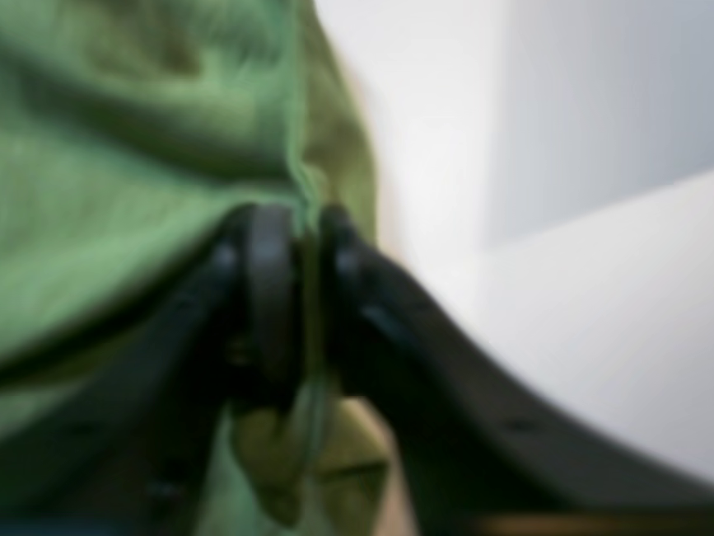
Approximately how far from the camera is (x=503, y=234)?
17.9 cm

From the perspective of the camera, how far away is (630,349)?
0.597ft

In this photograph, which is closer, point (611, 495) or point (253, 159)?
point (611, 495)

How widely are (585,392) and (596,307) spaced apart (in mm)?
32

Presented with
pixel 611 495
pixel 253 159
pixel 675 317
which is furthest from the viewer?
pixel 675 317

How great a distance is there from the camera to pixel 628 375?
0.589ft

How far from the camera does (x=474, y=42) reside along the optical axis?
0.194m

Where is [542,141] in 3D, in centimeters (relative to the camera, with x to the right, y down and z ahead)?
(7.4, -5.1, 19.2)

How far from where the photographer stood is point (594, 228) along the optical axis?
189 millimetres

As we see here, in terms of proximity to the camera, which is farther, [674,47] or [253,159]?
[674,47]

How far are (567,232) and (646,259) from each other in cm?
3.5

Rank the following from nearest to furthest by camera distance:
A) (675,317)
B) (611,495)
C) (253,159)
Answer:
1. (611,495)
2. (253,159)
3. (675,317)

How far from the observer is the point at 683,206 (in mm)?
201

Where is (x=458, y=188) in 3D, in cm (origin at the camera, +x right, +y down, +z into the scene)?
(3.8, -3.0, 17.8)

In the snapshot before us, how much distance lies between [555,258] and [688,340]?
0.201 feet

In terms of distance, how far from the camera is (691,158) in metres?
0.208

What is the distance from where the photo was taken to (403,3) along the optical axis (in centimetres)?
19.0

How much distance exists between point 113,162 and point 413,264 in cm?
10.7

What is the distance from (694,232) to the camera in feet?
0.658

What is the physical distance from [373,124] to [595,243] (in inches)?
3.86

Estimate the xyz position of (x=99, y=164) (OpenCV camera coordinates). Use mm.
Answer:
(-83, -33, 136)

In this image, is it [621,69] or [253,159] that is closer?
[253,159]

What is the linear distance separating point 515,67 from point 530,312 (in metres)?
0.102
